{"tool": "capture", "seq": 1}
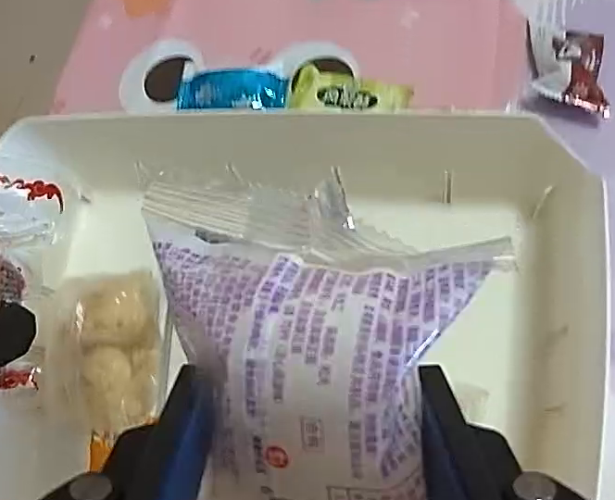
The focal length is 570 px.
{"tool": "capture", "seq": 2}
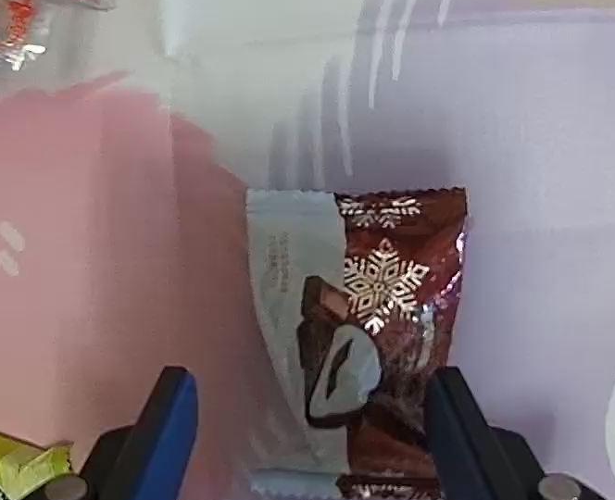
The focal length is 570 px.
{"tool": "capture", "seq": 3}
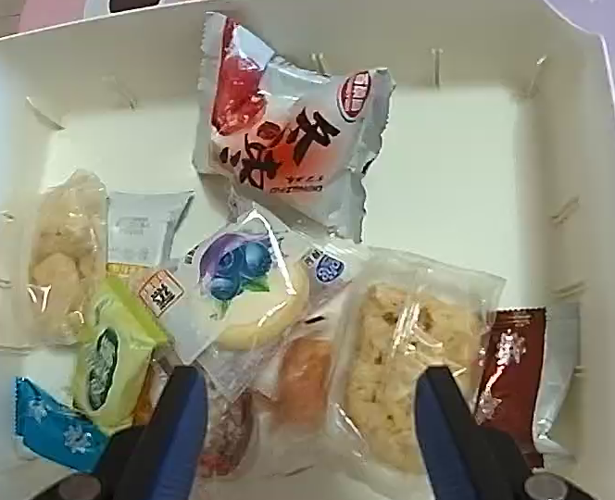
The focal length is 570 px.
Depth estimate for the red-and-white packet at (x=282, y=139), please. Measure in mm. 236
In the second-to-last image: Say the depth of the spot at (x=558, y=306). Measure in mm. 129
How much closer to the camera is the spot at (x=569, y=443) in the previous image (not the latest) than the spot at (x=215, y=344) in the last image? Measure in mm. 115
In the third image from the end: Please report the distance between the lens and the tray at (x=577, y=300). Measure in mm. 229
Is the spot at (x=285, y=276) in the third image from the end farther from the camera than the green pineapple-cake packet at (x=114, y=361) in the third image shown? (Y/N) N
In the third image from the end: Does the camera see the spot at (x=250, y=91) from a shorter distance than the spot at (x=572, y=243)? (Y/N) N
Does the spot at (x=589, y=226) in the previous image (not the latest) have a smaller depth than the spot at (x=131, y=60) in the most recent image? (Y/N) Y
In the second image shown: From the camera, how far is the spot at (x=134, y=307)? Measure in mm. 151
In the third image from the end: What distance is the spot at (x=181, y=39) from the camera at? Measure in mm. 391
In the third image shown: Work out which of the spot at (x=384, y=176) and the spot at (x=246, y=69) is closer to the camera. spot at (x=246, y=69)
